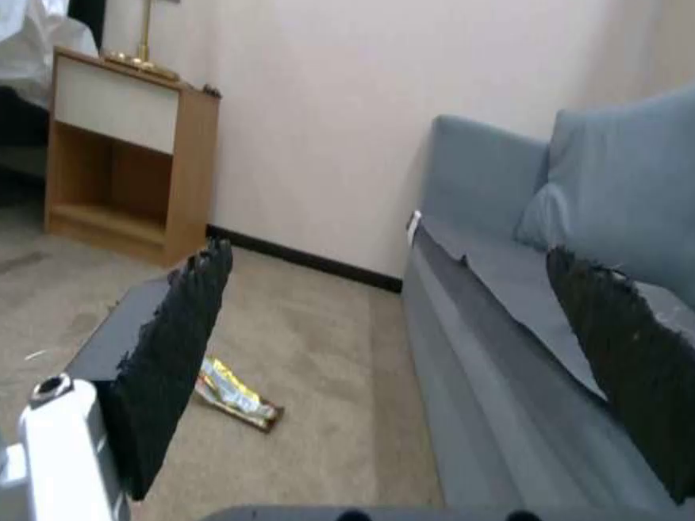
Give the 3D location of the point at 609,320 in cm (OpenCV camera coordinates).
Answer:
(6.5, 1.1, 9.3)

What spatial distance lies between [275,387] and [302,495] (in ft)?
0.86

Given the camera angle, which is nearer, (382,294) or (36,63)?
(36,63)

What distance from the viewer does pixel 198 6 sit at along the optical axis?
59.92 inches

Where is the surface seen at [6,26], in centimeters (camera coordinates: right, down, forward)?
(-84.5, -43.6, 97.8)

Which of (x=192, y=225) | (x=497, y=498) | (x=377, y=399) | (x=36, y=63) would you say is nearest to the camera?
(x=497, y=498)

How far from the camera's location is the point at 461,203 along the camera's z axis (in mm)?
1426

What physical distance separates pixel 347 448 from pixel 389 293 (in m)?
0.89

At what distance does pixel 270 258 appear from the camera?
5.288 ft

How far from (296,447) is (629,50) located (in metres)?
1.66

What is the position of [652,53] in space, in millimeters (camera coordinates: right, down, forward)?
(1172, -597, 1438)

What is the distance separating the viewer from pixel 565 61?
4.868ft

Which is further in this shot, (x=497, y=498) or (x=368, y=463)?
(x=368, y=463)

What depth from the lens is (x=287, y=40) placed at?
1525 mm

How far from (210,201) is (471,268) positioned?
123.9cm

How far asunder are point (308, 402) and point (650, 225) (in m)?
0.89

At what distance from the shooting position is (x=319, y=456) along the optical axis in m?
0.72

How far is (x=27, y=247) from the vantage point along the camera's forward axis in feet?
3.70

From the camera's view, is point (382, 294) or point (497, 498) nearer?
point (497, 498)

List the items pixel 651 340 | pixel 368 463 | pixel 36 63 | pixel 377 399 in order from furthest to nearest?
1. pixel 36 63
2. pixel 377 399
3. pixel 368 463
4. pixel 651 340

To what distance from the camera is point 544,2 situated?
145.3 centimetres

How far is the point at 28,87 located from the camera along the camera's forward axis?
1138mm

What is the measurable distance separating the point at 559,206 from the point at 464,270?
695 millimetres
